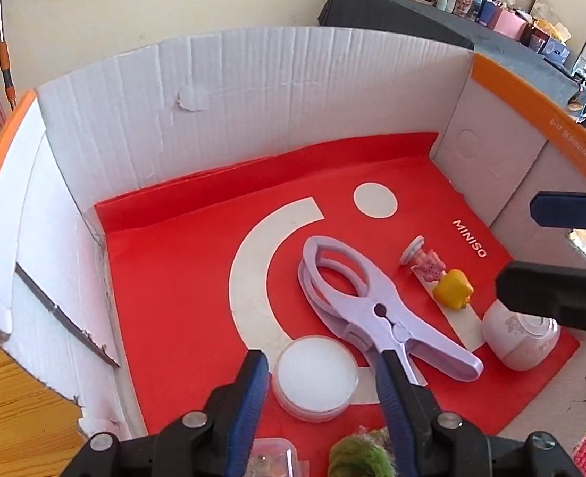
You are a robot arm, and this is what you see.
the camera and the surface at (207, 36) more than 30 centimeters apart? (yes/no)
No.
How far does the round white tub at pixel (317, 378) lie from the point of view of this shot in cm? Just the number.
13.2
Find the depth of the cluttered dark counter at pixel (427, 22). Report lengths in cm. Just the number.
65.7
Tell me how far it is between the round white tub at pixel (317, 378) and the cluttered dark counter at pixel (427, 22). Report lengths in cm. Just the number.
88.2
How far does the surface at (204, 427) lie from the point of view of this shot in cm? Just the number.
7.1
